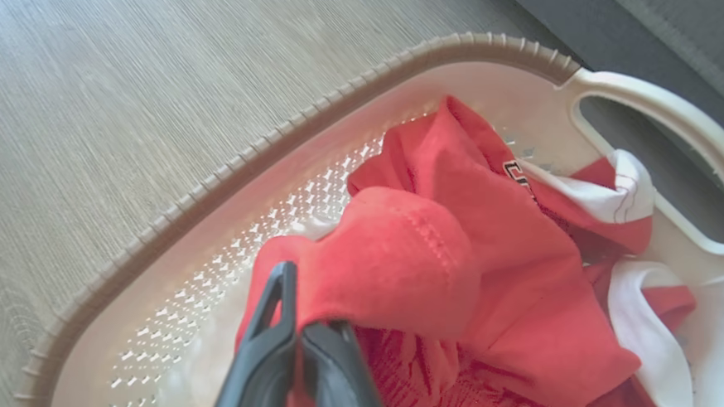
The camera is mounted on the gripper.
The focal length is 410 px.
**How far back from the lens is the clothing near (512, 295)?**
Around 0.207 m

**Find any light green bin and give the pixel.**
Not in the image

**I want to know how far pixel (465, 53) is from the camera.**
Around 0.210 m

**Please report the distance between the lens and the basket near (156, 238).**
Around 0.152 m

